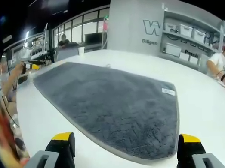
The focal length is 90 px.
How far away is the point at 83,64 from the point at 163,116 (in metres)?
0.52

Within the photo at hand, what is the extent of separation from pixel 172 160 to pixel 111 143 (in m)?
0.12

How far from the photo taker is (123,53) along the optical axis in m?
0.96

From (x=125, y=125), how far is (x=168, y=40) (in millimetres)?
2697

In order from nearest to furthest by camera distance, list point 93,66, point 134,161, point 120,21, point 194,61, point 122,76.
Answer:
point 134,161 → point 122,76 → point 93,66 → point 194,61 → point 120,21

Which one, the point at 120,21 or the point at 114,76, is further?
the point at 120,21

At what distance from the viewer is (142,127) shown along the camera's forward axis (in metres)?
0.16

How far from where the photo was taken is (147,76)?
0.41 meters

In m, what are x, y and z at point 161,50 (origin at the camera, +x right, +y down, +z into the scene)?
(1.274, -0.954, 2.091)

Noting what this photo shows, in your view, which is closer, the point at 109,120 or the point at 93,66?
the point at 109,120

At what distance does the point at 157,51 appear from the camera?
7.496 feet

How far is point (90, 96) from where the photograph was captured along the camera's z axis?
26.2cm

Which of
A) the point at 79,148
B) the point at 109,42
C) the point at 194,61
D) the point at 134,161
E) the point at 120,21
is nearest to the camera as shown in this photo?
the point at 134,161

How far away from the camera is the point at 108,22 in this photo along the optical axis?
247.7 cm

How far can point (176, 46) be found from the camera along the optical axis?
1.64 meters

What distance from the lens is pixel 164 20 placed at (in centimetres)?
177.8

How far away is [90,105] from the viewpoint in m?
0.23

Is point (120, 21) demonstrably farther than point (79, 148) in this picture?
Yes

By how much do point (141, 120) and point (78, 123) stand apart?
14.2cm

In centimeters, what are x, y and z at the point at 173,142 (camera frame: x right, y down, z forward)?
(11.9, 11.4, 12.2)

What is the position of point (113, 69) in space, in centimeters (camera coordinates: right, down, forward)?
(0.6, -7.4, 46.3)

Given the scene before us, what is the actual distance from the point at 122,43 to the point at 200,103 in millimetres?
2779

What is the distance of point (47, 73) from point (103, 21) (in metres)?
2.73
